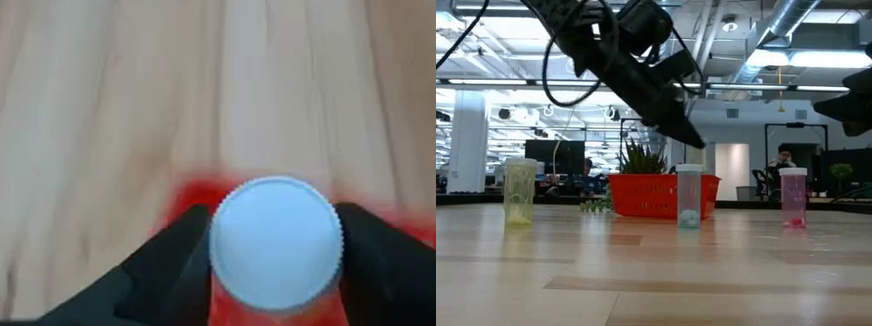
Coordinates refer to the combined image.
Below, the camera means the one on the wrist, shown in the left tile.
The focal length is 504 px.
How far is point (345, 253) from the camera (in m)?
0.096
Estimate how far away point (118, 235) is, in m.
0.230
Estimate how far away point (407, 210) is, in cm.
20.6
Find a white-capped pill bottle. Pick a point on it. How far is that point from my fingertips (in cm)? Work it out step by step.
Where the fingertips would meet: pixel (280, 229), depth ≈ 11.0 cm
White-capped pill bottle: pixel (275, 242), depth ≈ 9.6 cm
Forward = object depth − fingertip depth = 9.6 − 11.0 = -1.4 cm
Right of the fingertips ≈ -0.2 cm
Down from the fingertips ≈ 0.0 cm
Total distance = √(forward² + right² + down²) = √((-1.4)² + (-0.2)² + 0.0²) = 1.4 cm
